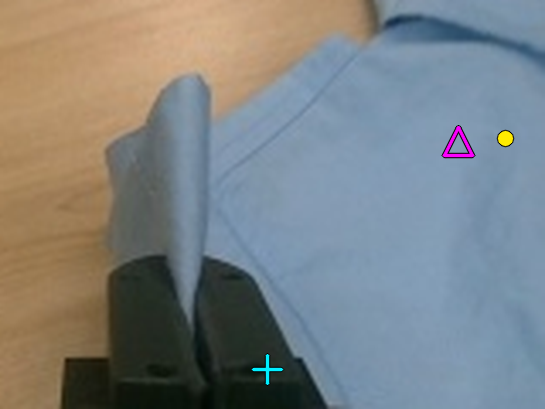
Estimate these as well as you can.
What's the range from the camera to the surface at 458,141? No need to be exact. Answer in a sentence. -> The distance between the lens and the surface at 458,141 is 8 inches.
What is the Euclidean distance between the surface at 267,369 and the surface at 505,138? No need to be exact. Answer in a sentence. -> A string stretched from the surface at 267,369 to the surface at 505,138 would measure 6 inches.
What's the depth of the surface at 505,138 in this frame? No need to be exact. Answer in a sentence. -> The surface at 505,138 is at a depth of 9 inches.
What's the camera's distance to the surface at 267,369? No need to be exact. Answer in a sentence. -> The camera is separated from the surface at 267,369 by 3 inches.
